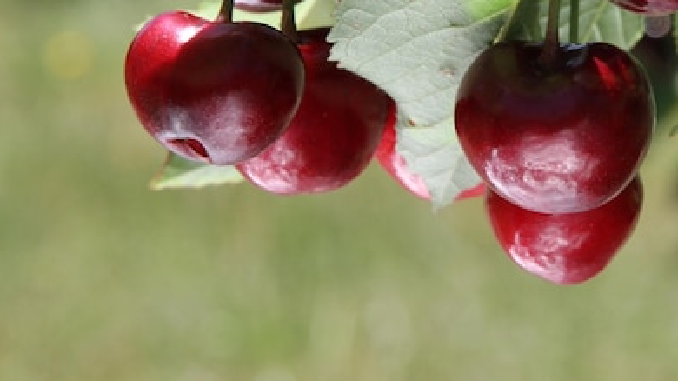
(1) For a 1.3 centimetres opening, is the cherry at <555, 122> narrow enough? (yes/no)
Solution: No.
